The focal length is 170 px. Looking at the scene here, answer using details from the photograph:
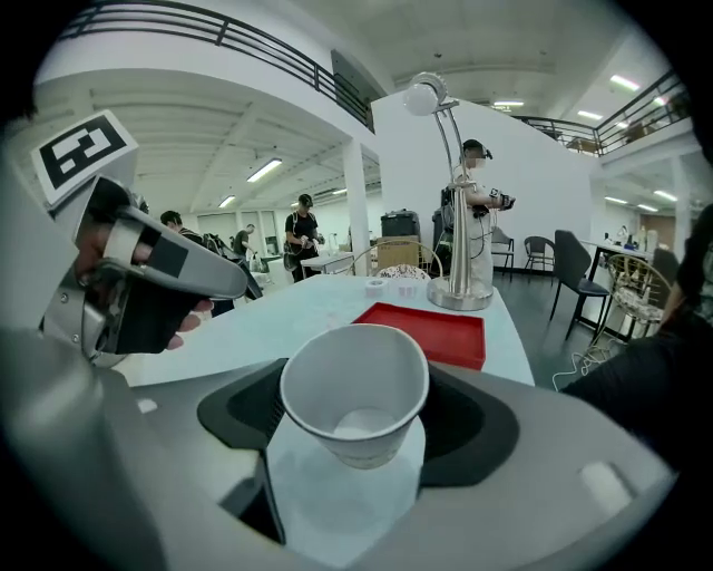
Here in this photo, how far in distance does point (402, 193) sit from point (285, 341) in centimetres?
324.4

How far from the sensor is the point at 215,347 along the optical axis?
0.829ft

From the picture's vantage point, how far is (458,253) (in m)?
0.317

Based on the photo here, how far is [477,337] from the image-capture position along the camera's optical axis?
0.207 meters

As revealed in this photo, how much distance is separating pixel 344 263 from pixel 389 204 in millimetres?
1610

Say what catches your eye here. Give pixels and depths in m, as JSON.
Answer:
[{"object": "red tray", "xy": [429, 329], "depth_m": 0.250}, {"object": "cup", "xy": [353, 385], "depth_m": 0.104}]

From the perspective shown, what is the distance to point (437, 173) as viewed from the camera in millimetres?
2395

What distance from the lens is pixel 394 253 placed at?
2374mm

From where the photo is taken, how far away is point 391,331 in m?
0.098

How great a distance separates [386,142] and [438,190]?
1412 millimetres

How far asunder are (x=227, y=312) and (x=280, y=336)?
244 millimetres

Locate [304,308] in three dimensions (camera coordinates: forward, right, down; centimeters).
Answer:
(39.1, -11.8, 6.4)

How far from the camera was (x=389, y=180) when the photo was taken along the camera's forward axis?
9.472 feet

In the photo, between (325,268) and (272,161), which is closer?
(325,268)

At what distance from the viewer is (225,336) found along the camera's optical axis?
29.0 centimetres

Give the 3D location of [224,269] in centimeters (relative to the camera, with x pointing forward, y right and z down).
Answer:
(10.5, -9.4, -0.9)

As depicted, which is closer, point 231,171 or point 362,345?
point 362,345

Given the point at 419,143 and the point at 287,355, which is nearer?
the point at 287,355
